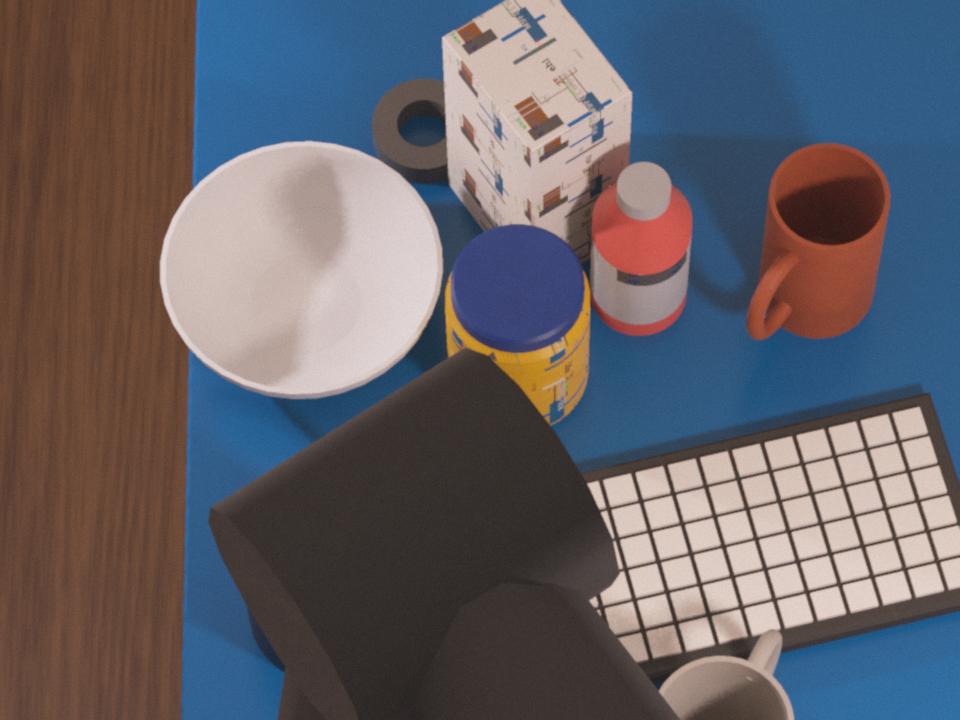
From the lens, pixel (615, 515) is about seven feet away.
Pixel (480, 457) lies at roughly four feet from the camera.
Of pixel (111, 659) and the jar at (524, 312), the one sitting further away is pixel (111, 659).
